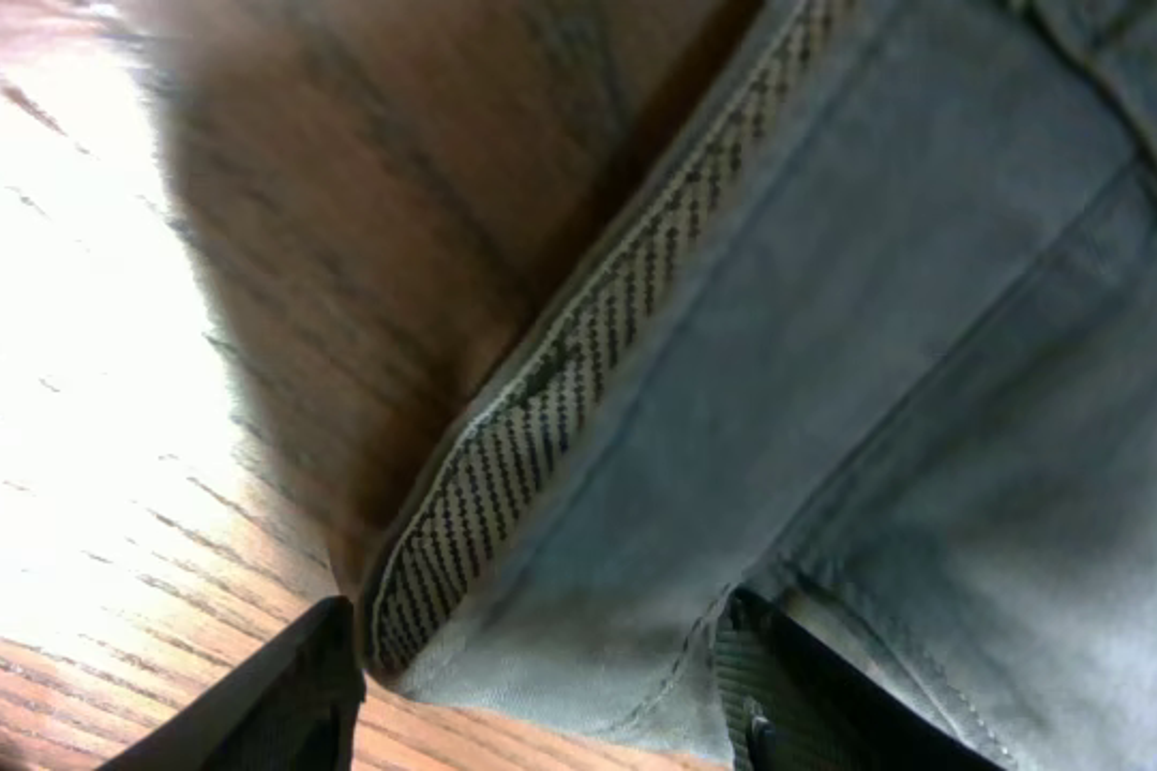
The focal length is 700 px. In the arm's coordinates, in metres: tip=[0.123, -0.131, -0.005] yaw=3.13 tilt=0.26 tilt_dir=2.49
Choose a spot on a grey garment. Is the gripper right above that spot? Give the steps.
Grey garment: at (905, 429)
Spot straight below the gripper: (534, 632)
Gap right in the picture ≈ 0.051 m
Gap up in the picture ≈ 0.026 m
Picture right, in the arm's axes = (cos(yaw), sin(yaw)) = (cos(3.13), sin(3.13)) = (-1.000, 0.012)
Picture up, in the arm's axes = (-sin(yaw), cos(yaw)) = (-0.012, -1.000)
Move = gap right × picture right + gap up × picture up = 0.051 × (-1.000, 0.012) + 0.026 × (-0.012, -1.000) = (-0.051, -0.025) m
Goal = tip + move = (0.123, -0.131) + (-0.051, -0.025) = (0.072, -0.156) m
Distance to move = √((-0.051)² + (-0.025)²) = 0.057 m
Lined up (within 0.02 m)? 0.057 ≥ 0.02, so no
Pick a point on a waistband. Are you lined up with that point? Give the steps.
Waistband: at (1143, 43)
Spot straight below the gripper: (534, 632)
Gap right in the picture ≈ 0.061 m
Gap up in the picture ≈ 0.072 m
Picture right, in the arm's axes = (cos(yaw), sin(yaw)) = (cos(3.13), sin(3.13)) = (-1.000, 0.012)
Picture up, in the arm's axes = (-sin(yaw), cos(yaw)) = (-0.012, -1.000)
Move = gap right × picture right + gap up × picture up = 0.061 × (-1.000, 0.012) + 0.072 × (-0.012, -1.000) = (-0.062, -0.071) m
Goal = tip + move = (0.123, -0.131) + (-0.062, -0.071) = (0.061, -0.202) m
Distance to move = √((-0.062)² + (-0.071)²) = 0.094 m
Lined up (within 0.02 m)? 0.094 ≥ 0.02, so no
